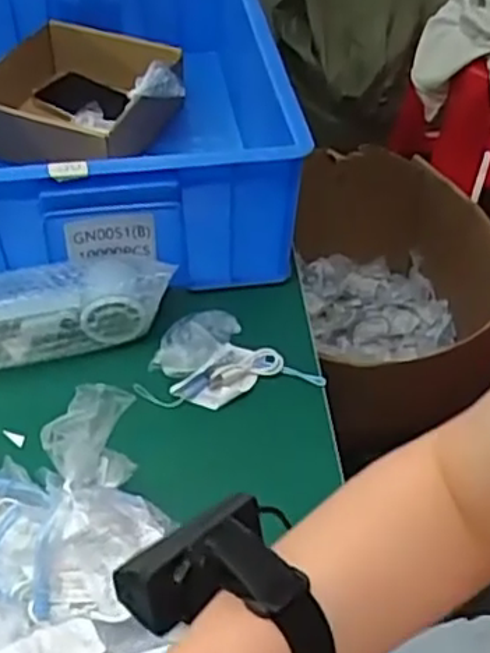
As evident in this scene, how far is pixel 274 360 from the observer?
70.4cm

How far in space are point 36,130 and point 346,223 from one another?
0.907m

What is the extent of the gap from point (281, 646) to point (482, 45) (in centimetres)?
131.7

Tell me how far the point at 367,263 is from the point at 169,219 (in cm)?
104.1

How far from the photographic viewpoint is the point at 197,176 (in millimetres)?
660

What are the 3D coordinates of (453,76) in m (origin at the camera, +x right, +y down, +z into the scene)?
(0.371, -0.448, 1.407)

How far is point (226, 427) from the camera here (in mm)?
678

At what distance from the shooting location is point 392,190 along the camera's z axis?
5.034ft

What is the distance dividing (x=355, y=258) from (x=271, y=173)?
1.037 m

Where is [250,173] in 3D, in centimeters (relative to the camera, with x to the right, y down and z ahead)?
(0.5, -13.0, 66.4)

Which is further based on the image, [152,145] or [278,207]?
[152,145]

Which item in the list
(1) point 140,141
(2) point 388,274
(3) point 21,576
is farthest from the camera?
(2) point 388,274

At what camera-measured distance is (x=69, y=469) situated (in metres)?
0.536

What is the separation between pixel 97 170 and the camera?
63.1cm

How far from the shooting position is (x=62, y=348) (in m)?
0.696

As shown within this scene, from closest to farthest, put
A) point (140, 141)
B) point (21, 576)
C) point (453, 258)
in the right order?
1. point (21, 576)
2. point (140, 141)
3. point (453, 258)

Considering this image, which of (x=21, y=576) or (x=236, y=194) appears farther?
(x=236, y=194)

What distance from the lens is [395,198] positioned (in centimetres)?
154.7

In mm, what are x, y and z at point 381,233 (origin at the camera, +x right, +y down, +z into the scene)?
(281, -192, 1625)

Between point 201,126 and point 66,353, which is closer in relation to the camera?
point 66,353

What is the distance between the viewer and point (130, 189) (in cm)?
64.4

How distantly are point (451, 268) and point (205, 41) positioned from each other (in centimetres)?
72.4

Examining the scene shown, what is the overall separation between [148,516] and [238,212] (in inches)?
11.20
